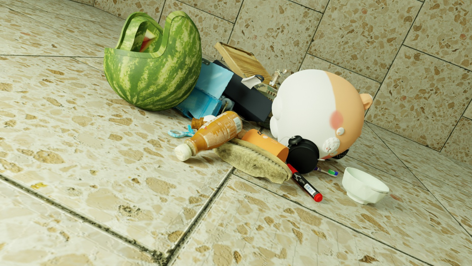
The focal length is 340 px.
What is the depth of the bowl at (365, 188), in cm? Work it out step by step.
Edges: (344, 170), (388, 192)
Physical size across the view ≈ 12.6 cm
Size in pixels = √((388 − 344)² + (192 − 170)²) = 49 px
Distance = focal length × physical size ÷ size in pixels = 340 × 12.6 ÷ 49 = 87.4 cm
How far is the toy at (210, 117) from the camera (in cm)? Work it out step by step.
Edges: (191, 122), (242, 125)
Physical size across the view ≈ 12.5 cm
Size in pixels = √((242 − 191)² + (125 − 122)²) = 51 px
Distance = focal length × physical size ÷ size in pixels = 340 × 12.5 ÷ 51 = 83.3 cm
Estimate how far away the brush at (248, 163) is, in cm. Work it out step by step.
Edges: (221, 145), (289, 178)
Physical size across the view ≈ 16.6 cm
Size in pixels = √((289 − 221)² + (178 − 145)²) = 76 px
Distance = focal length × physical size ÷ size in pixels = 340 × 16.6 ÷ 76 = 74.3 cm
